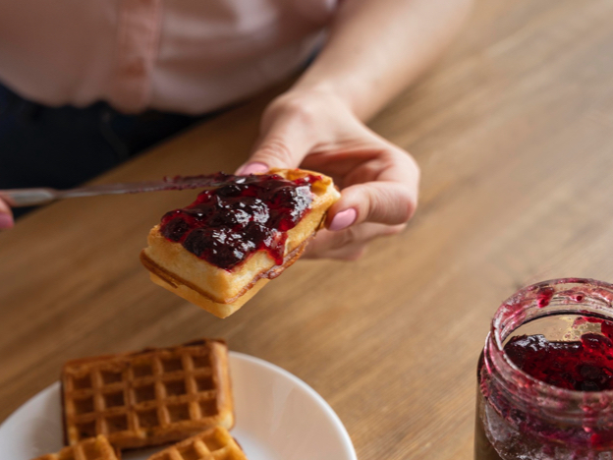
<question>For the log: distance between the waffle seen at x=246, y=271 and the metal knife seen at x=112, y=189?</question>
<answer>About 0.117 metres</answer>
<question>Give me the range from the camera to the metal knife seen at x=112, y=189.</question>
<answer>About 0.555 metres</answer>
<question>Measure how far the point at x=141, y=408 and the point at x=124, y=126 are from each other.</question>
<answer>About 0.283 metres</answer>
